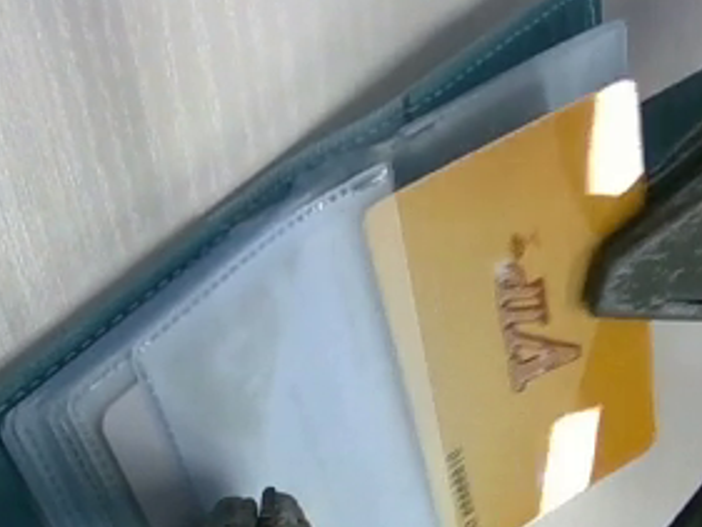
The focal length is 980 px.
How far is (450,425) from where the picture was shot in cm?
17.9

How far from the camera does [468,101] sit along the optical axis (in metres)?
0.17

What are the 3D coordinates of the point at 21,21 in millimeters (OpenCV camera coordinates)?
(-40, -29, 119)

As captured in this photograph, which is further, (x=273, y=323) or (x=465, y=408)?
(x=465, y=408)

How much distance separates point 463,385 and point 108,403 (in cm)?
7.3

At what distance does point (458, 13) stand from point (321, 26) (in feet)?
0.13

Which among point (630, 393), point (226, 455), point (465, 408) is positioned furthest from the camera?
point (630, 393)

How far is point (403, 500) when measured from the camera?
17.7cm

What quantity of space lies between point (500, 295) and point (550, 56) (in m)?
0.04

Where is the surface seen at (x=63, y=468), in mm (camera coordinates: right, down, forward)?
(-38, 27, 125)

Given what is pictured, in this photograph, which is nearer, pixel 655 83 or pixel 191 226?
pixel 191 226

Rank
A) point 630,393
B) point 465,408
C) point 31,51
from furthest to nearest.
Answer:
point 630,393
point 465,408
point 31,51

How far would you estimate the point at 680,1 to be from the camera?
264mm

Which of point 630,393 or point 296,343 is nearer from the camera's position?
point 296,343

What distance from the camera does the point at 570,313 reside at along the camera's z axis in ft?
0.62

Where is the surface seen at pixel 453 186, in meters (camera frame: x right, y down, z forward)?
(0.016, -0.012, 0.165)

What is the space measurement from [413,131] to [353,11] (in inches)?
0.86

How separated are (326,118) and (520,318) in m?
0.05

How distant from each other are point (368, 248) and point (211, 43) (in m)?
0.04

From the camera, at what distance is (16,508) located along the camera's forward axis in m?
0.12

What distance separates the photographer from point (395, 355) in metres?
0.17

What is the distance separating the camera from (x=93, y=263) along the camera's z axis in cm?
13.3

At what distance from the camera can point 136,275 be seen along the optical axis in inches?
5.50
